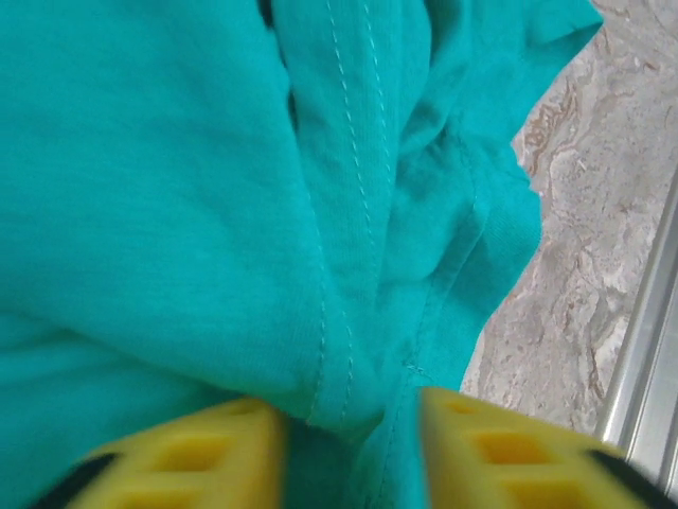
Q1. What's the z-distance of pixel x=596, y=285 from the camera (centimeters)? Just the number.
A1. 17.1

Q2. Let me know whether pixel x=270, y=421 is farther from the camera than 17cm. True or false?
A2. False.

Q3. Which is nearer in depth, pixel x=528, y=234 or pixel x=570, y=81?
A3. pixel x=528, y=234

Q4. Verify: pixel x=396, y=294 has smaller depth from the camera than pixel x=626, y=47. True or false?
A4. True.

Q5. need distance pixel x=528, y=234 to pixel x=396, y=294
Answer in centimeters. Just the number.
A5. 4.8

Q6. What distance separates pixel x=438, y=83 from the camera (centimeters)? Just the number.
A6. 12.3

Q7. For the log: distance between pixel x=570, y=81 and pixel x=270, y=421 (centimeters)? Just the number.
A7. 19.5

